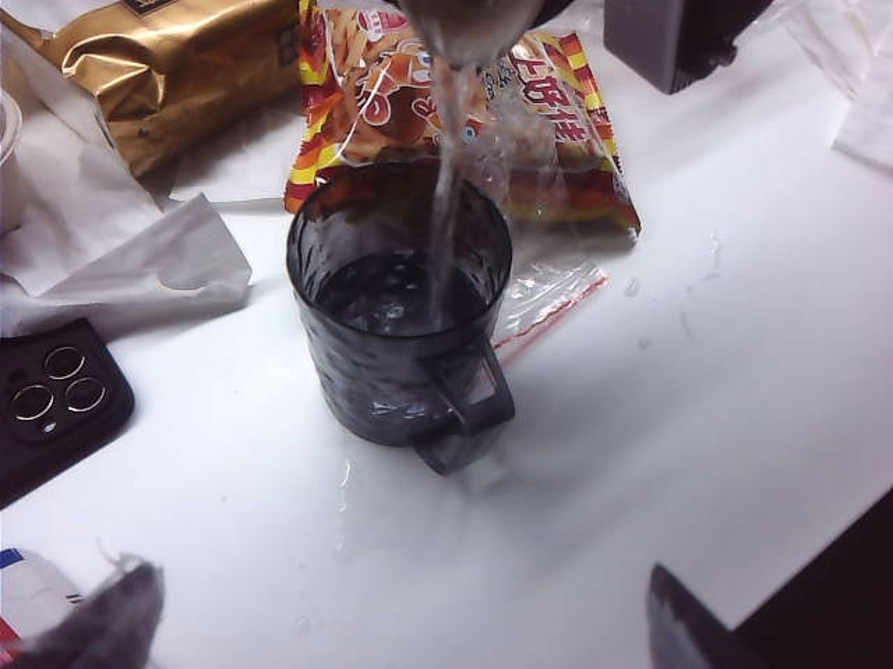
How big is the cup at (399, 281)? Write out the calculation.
Physical size ≈ 11.5 cm
Edges: (398, 164), (402, 445)
Size in the image = √((402 − 398)² + (445 − 164)²) = 281 px
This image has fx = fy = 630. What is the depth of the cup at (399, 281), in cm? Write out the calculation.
Distance = focal length × physical size ÷ size in the image = 630 × 11.5 ÷ 281 = 25.8 cm
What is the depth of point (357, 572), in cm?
24.9
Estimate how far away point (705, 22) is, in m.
0.15
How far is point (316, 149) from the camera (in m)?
0.29
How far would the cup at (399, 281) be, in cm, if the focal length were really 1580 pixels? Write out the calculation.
Distance = focal length × physical size ÷ size in the image = 1580 × 11.5 ÷ 281 = 64.7 cm
